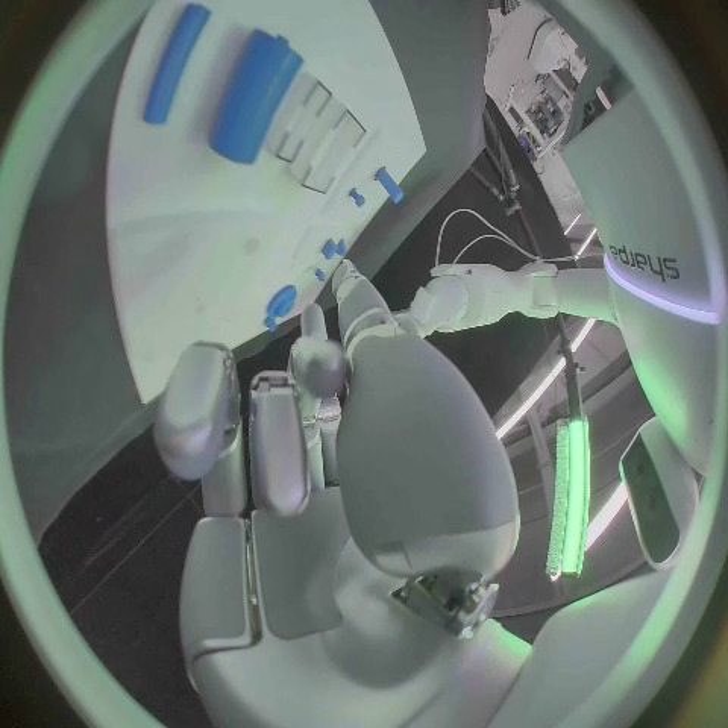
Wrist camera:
From the lens, the point at (x=210, y=176) is about 9.5 centimeters away.
Relative to the camera, the point at (x=369, y=264) sits at a depth of 61.5 centimeters.
The straight-line distance between the point at (x=223, y=261) and the point at (x=255, y=311) is 13.7 centimeters.
Between the point at (x=463, y=348) and the point at (x=223, y=261), the one lying at greater depth is the point at (x=463, y=348).
Checking the point at (x=407, y=213) against the point at (x=255, y=311), the farther from the camera turns out to be the point at (x=407, y=213).
The real-world distance between the point at (x=505, y=308) and the point at (x=369, y=264) is approximately 40.6 centimeters.
The direct distance between the point at (x=210, y=176) and the point at (x=407, y=213) works out to 50.2 centimeters.
